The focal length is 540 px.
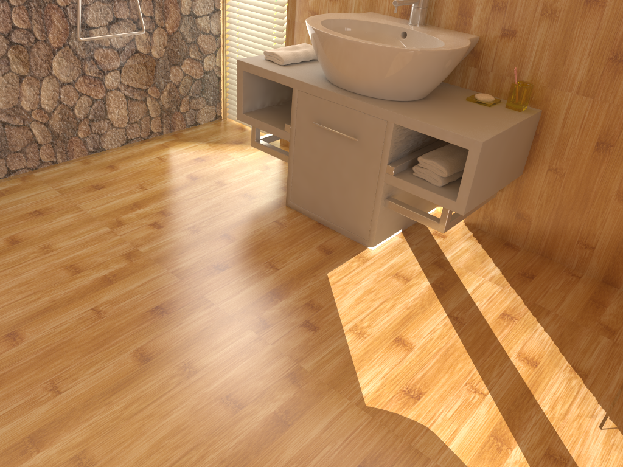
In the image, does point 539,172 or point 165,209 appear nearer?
point 539,172

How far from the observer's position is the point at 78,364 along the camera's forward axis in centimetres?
153

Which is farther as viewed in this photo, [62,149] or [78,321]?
[62,149]

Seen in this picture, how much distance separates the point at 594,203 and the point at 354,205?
0.89 m

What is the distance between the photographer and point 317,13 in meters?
2.54

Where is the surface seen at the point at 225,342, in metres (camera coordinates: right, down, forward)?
(-0.26, 0.33, 1.65)

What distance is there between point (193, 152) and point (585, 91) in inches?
72.0

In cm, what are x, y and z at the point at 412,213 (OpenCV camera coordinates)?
(37, -7, 200)

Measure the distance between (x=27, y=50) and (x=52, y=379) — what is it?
57.9 inches

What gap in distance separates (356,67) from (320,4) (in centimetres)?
78

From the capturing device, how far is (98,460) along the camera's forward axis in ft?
4.21

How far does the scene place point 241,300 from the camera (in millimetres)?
1827

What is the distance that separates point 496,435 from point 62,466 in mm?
1089

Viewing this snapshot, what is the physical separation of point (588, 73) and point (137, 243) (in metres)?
1.74

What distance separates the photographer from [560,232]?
2134 millimetres

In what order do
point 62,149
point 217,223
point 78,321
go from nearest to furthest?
point 78,321, point 217,223, point 62,149

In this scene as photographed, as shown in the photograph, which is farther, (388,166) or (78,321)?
(388,166)

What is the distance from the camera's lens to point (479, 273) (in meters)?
2.08

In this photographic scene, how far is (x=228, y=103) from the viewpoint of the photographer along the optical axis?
10.5 feet

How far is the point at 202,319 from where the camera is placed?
1.73 meters

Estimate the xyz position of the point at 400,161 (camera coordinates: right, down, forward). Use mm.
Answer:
(329, -266, 1993)

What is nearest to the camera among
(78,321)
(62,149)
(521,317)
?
(78,321)

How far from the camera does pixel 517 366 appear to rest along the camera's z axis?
5.45 feet
